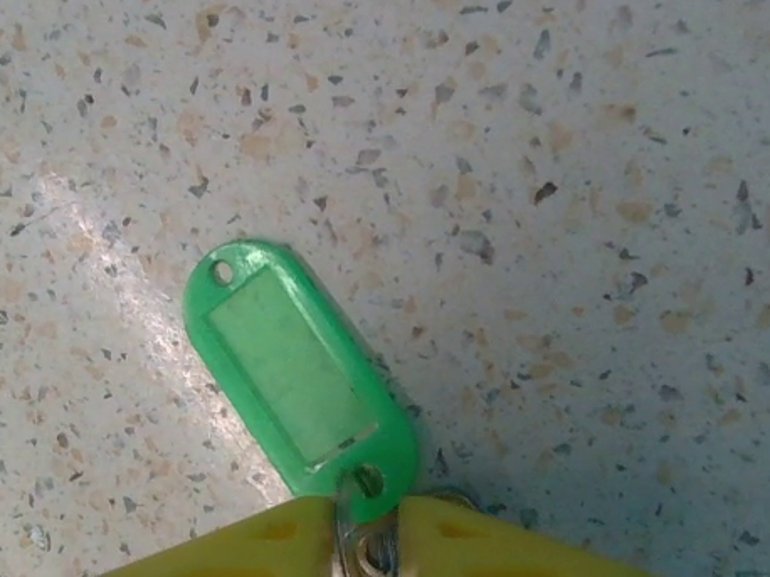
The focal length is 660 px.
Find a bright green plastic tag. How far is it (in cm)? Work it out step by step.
Position in the image: (269, 332)
Edges: (212, 251), (388, 510)
Size in pixels = √((388 − 212)² + (510 − 251)²) = 313 px
Real size ≈ 4.9 cm
Distance from the camera = focal length × real size ÷ size in pixels = 660 × 4.9 ÷ 313 = 10.3 cm
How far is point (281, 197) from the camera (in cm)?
10.2
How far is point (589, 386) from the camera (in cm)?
9.5
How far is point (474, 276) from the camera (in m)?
0.096
